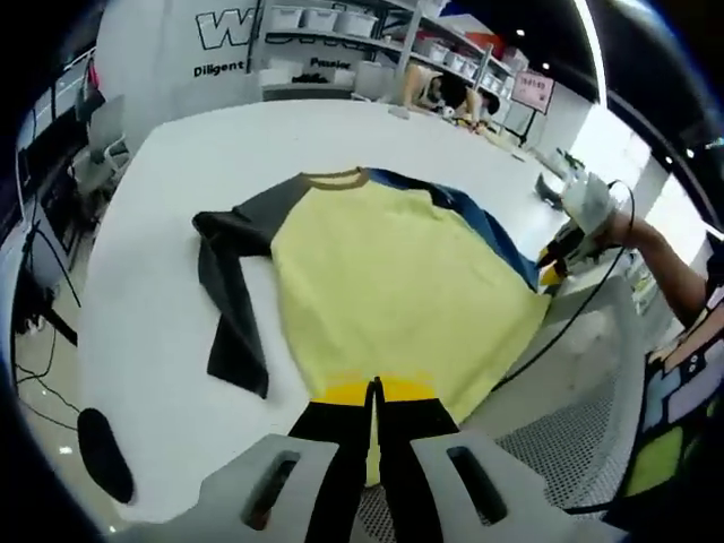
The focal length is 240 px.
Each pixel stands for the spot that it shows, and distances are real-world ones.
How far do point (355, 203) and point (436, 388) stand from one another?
291mm

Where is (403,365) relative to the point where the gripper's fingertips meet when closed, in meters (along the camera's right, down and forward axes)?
(0.038, 0.042, 0.096)

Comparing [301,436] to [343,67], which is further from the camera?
[343,67]

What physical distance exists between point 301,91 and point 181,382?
2582mm

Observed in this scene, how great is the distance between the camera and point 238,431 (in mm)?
147

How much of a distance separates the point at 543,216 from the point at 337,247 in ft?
2.20

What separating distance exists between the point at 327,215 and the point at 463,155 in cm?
64.8

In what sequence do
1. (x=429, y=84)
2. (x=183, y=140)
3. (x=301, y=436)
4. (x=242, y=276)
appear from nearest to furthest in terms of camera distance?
(x=301, y=436), (x=242, y=276), (x=183, y=140), (x=429, y=84)

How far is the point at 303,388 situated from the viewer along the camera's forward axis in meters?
0.19

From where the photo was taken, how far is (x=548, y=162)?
217.0cm

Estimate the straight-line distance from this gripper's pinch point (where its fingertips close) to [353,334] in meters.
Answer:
0.11

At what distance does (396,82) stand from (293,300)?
2662 millimetres

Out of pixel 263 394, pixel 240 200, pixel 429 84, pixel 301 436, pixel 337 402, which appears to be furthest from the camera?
pixel 429 84

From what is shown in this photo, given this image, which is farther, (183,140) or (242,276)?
(183,140)

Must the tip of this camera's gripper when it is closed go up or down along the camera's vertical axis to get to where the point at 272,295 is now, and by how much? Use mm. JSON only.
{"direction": "up", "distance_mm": 24}

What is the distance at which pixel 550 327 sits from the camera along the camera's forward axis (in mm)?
273

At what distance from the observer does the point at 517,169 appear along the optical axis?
896 mm

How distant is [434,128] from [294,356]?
1104mm

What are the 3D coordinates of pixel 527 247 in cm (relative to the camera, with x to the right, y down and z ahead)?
(34.5, -5.2, 43.1)

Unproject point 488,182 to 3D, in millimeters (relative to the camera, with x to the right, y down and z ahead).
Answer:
(358, -262, 611)

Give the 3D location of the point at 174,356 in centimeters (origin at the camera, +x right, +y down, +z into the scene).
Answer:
(-18.9, 8.4, 16.8)

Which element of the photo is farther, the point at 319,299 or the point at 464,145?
the point at 464,145

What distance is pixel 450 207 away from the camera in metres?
0.42

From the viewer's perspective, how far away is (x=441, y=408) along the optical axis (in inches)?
2.97

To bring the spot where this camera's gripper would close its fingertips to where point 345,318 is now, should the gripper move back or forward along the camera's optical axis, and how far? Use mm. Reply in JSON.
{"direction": "forward", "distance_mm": 116}

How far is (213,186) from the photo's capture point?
34.3 cm

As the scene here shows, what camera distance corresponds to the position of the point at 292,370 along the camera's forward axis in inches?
7.76
